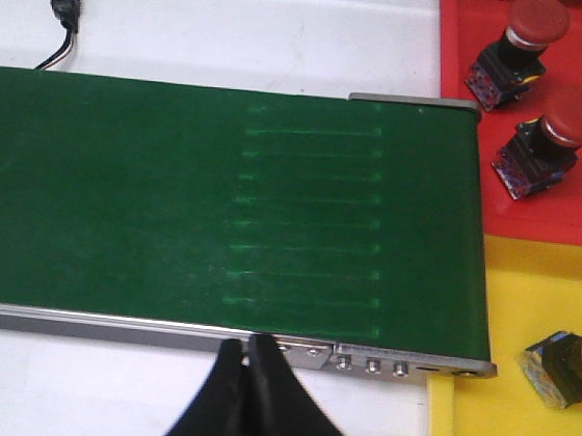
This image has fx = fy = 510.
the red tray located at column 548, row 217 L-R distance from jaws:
20.0 cm right
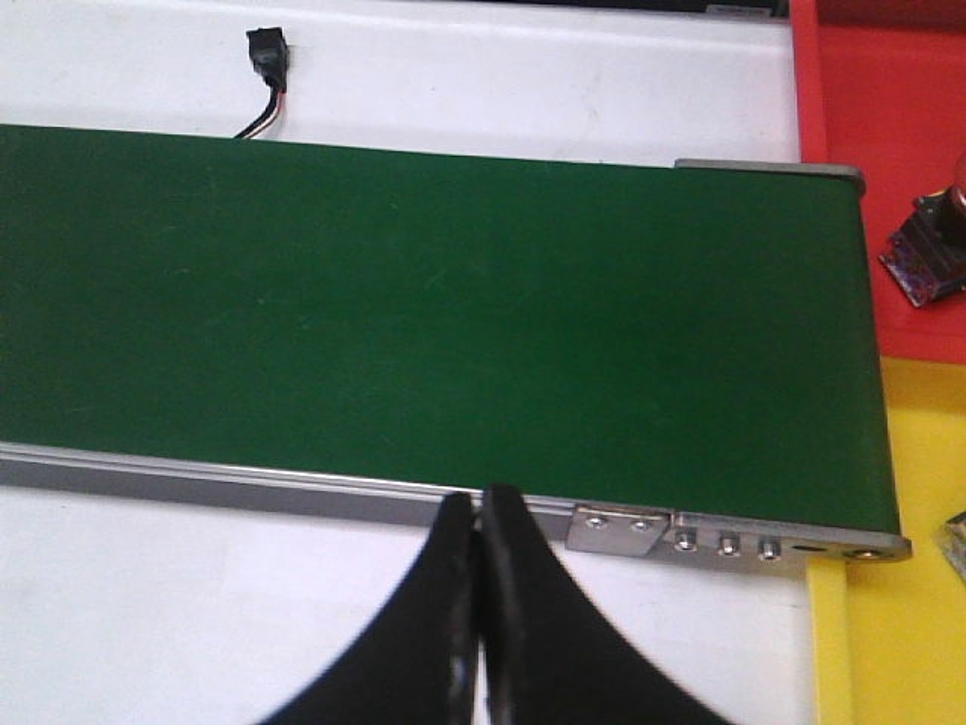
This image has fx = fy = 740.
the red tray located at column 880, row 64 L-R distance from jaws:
22.4 cm right
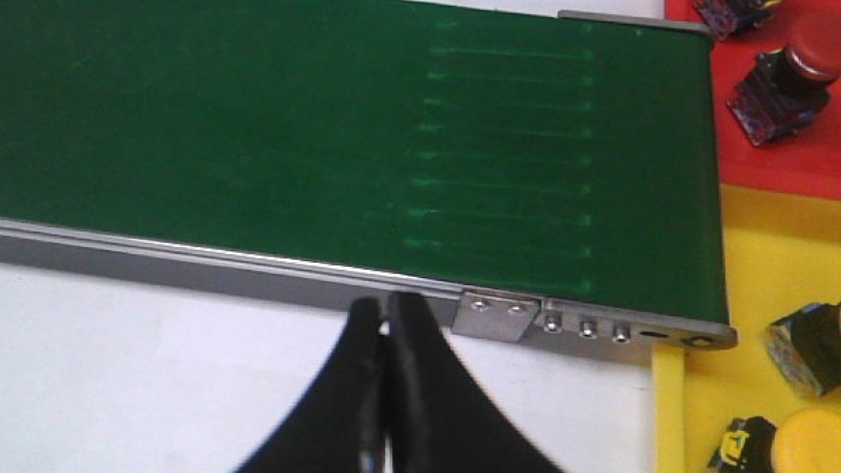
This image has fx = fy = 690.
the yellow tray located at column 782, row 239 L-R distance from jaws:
20.6 cm right
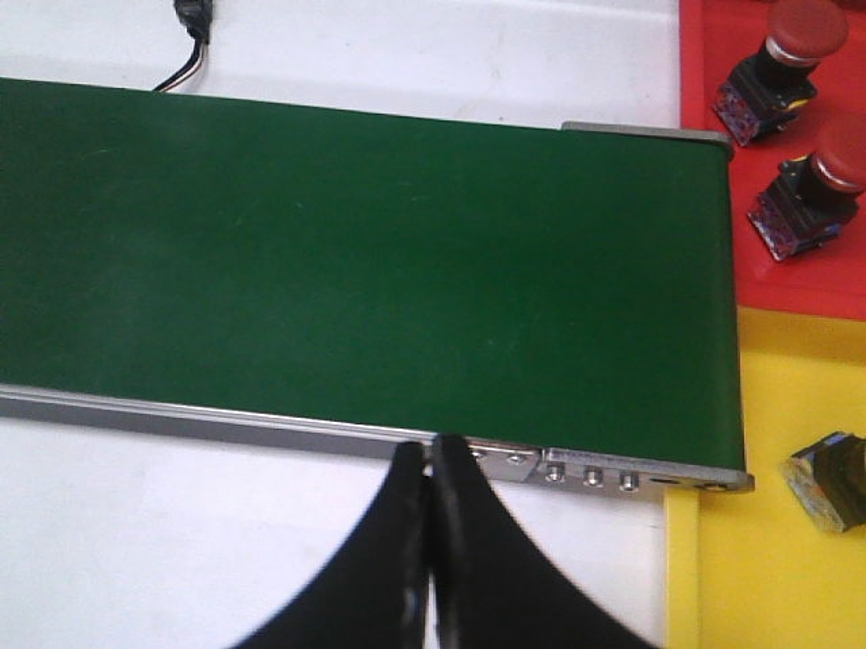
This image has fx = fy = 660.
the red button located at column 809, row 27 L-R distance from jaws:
18.0 cm right
